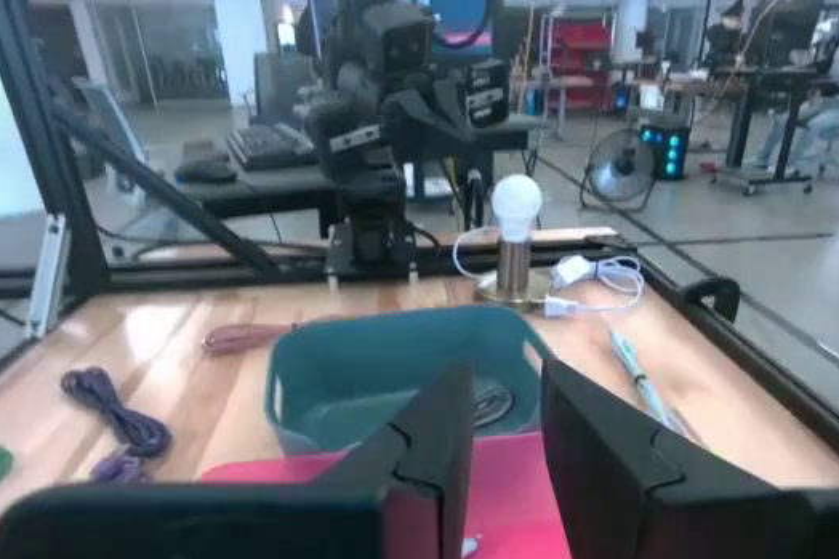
proximity winner the teal bin vs the white light bulb at (516, 202) ... The teal bin.
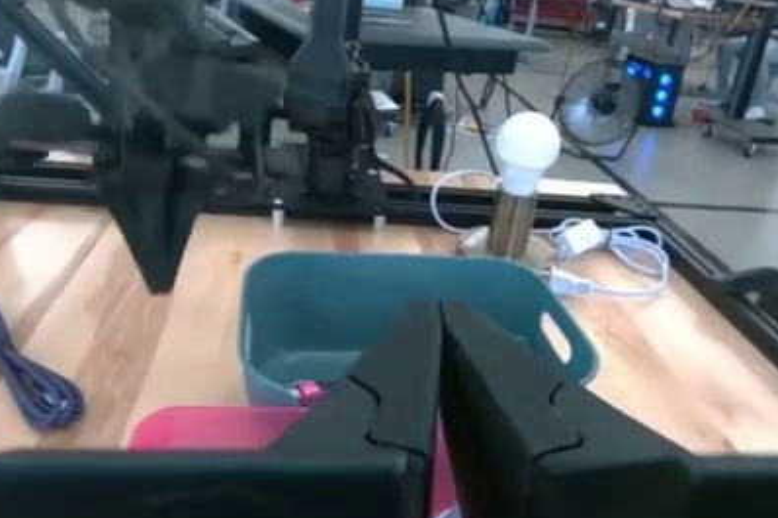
proximity winner the pink bin at (184, 427) vs the white light bulb ... The pink bin.
